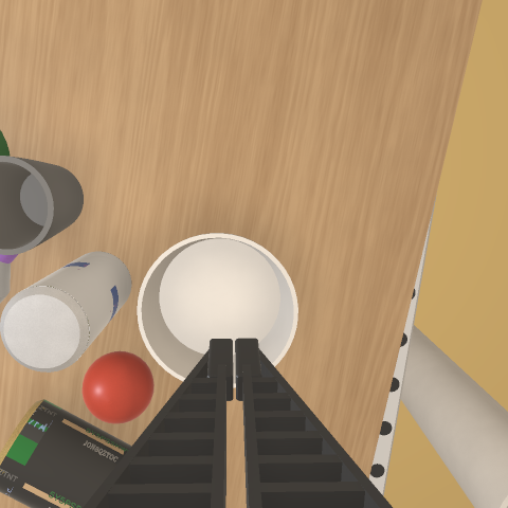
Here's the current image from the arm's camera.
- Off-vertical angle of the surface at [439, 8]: 90 deg
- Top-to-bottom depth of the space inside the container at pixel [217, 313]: 4 cm
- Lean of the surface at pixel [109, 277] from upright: 0 deg
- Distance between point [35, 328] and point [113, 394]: 11 cm
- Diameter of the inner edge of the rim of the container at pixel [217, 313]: 11 cm
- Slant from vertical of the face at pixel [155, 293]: 11 deg
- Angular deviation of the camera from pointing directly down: 10 deg
